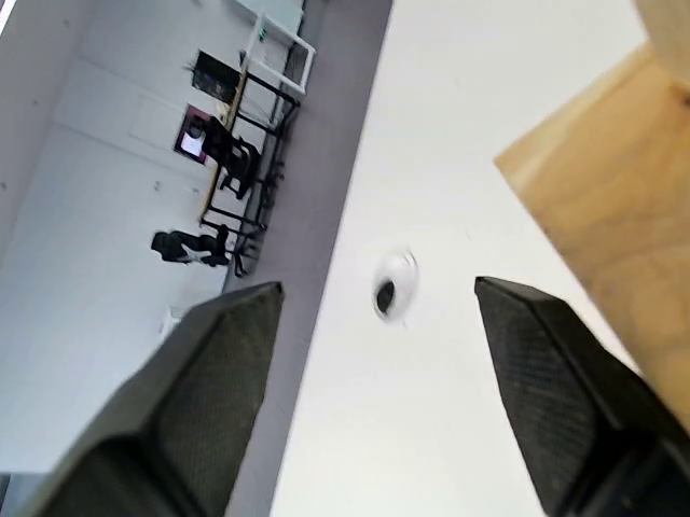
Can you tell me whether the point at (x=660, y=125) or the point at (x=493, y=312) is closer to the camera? The point at (x=493, y=312)
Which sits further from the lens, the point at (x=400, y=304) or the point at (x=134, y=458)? The point at (x=400, y=304)
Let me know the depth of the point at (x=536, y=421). 6.7 centimeters
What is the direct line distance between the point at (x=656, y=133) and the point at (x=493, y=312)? 9.8 centimeters
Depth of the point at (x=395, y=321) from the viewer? 23.2 centimeters
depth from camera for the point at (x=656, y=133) 11.6 centimeters
